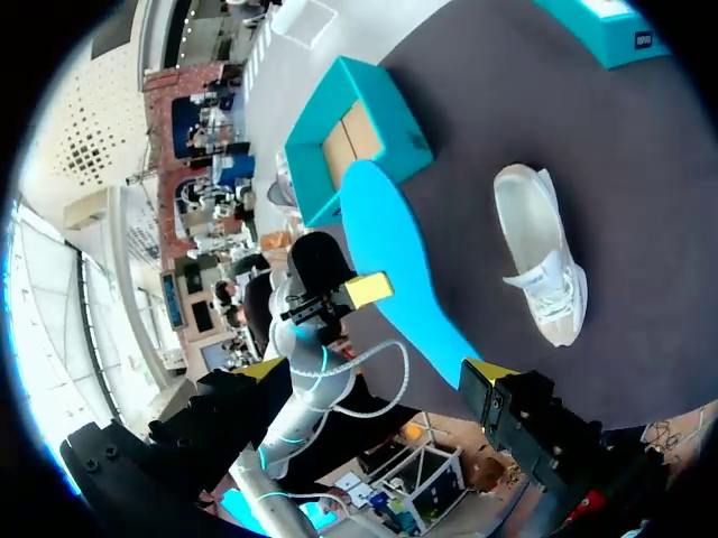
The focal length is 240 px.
Depth comparison between the surface at 213,343 and the surface at 379,90: which is farther? -> Checking the surface at 213,343 against the surface at 379,90, the farther from the camera turns out to be the surface at 213,343.
quick check: the surface at 228,98 or the surface at 526,267 closer to cam? -> Looking at the surface at 228,98 and the surface at 526,267, what sits nearer the lens is the surface at 526,267.
Which of these two is further from the camera: the surface at 191,166, the surface at 183,363? -> Seen from the camera, of the surface at 191,166 and the surface at 183,363 the further one is the surface at 183,363.
Depth estimate for the surface at 291,202, please. -> Relative to the camera, the surface at 291,202 sits at a depth of 153 cm.
